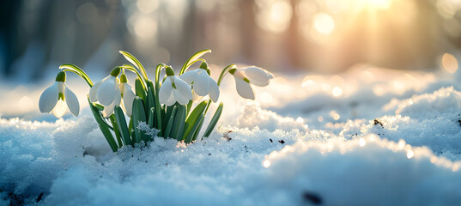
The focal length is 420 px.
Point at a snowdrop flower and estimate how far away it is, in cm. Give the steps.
Pixel: (107, 93)
Edge pixels: (104, 117), (114, 68)
Apparent size = sqrt((114 - 104)^2 + (117 - 68)^2) = 50 px
Real size ≈ 3.0 cm
Distance = focal length * real size / apparent size = 420 * 3.0 / 50 = 25.2 cm
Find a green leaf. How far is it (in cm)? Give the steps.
Pixel: (103, 127)
Edge pixels: (87, 97), (116, 151)
Apparent size = sqrt((116 - 87)^2 + (151 - 97)^2) = 61 px
Real size ≈ 4.3 cm
Distance = focal length * real size / apparent size = 420 * 4.3 / 61 = 29.6 cm
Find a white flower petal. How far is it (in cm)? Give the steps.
Pixel: (71, 101)
Edge pixels: (65, 85), (77, 115)
Apparent size = sqrt((77 - 65)^2 + (115 - 85)^2) = 32 px
Real size ≈ 2.0 cm
Distance = focal length * real size / apparent size = 420 * 2.0 / 32 = 26.2 cm
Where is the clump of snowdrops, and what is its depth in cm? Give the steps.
Pixel: (150, 99)
Edge pixels: (39, 106), (267, 84)
Apparent size = sqrt((267 - 39)^2 + (106 - 84)^2) = 229 px
Real size ≈ 15.4 cm
Distance = focal length * real size / apparent size = 420 * 15.4 / 229 = 28.2 cm
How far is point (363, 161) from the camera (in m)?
0.215
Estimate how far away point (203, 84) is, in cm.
25.7
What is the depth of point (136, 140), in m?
0.289
